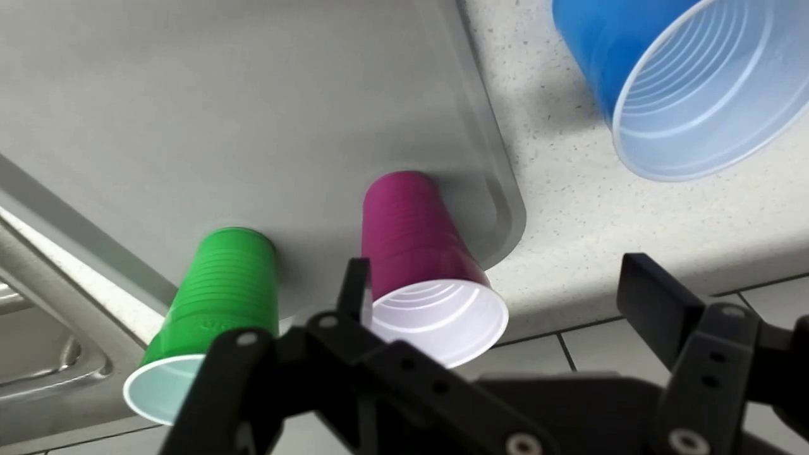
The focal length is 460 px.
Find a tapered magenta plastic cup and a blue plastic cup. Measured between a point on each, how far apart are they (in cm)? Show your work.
Tapered magenta plastic cup: pixel (439, 308), depth: about 30.9 cm
Blue plastic cup: pixel (695, 65), depth: about 23.8 cm
Offset in the image plane: about 18.9 cm
Depth offset = 30.9 - 23.8 = 7.1 cm
Straight-line distance = sqrt(offset in the image plane^2 + depth offset^2) = sqrt(18.9^2 + 7.1^2) = 20.2 cm
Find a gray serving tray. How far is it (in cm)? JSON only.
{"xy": [206, 114], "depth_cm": 28.4}
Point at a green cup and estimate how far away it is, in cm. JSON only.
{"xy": [225, 299], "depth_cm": 28.8}
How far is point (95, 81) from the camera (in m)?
0.261
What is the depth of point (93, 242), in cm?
32.8
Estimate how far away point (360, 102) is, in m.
0.292
